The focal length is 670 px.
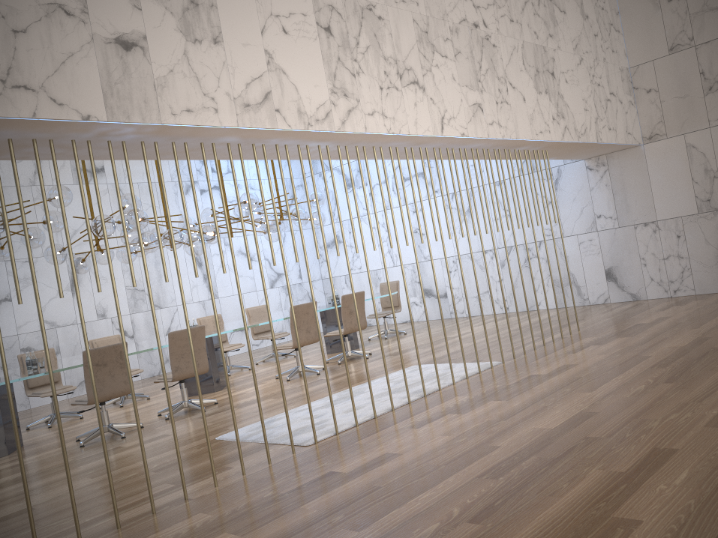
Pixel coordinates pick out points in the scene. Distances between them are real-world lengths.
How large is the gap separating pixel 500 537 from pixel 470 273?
1036cm

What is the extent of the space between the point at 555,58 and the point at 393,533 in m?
7.24

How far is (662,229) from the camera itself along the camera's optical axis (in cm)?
1060

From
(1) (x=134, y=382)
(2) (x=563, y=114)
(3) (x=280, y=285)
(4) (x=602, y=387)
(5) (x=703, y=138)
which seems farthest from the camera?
(3) (x=280, y=285)

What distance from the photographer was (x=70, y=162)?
12.1 m

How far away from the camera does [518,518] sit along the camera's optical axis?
127 inches

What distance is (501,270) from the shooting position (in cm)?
1271

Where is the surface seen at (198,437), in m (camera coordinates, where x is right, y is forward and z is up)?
(-1.55, 6.44, -1.62)

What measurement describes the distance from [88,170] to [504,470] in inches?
421

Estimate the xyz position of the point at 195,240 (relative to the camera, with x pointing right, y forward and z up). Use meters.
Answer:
(-2.17, 8.85, 0.37)

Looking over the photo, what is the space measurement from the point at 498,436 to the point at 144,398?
6.75m

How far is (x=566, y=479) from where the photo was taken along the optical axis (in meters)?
3.61

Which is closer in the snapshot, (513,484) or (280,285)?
(513,484)

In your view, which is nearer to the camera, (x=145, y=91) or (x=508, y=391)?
(x=145, y=91)

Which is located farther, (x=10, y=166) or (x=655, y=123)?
(x=10, y=166)

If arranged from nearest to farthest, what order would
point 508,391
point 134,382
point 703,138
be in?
point 508,391
point 703,138
point 134,382

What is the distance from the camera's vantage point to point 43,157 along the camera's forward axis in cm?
475

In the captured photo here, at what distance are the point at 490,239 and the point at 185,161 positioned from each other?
21.1 ft

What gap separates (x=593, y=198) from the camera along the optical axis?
1131cm

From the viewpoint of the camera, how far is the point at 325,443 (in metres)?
5.33

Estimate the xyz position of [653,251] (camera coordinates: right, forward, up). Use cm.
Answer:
(478, 1073, 29)

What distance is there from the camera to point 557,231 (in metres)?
11.8

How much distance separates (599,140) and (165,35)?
6.84 metres
